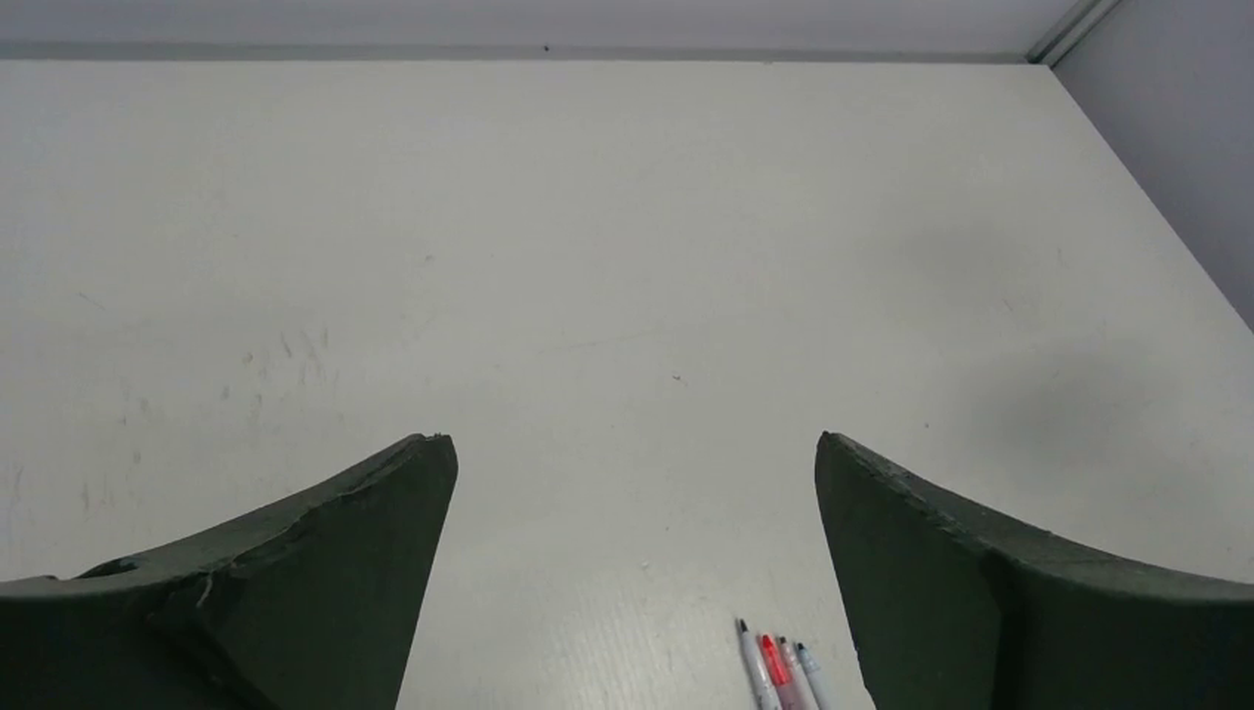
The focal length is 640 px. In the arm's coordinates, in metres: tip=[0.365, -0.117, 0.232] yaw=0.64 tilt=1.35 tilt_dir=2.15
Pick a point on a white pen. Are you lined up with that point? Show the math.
White pen: pixel (803, 654)
Going straight down, the gripper lands at: (520, 570)
Offset right in the picture ≈ 0.156 m
Offset up in the picture ≈ -0.038 m
Picture right, in the arm's axes = (cos(yaw), sin(yaw)) = (cos(0.64), sin(0.64)) = (0.802, 0.597)
Picture up, in the arm's axes = (-sin(yaw), cos(yaw)) = (-0.597, 0.802)
Move = offset right × picture right + offset up × picture up = 0.156 × (0.802, 0.597) + (-0.038) × (-0.597, 0.802) = (0.148, 0.063) m
Target = tip + move = (0.365, -0.117) + (0.148, 0.063) = (0.513, -0.054) m
Distance to move = √(0.148² + 0.063²) = 0.161 m
Lined up (within 0.02 m)? 0.161 ≥ 0.02, so no
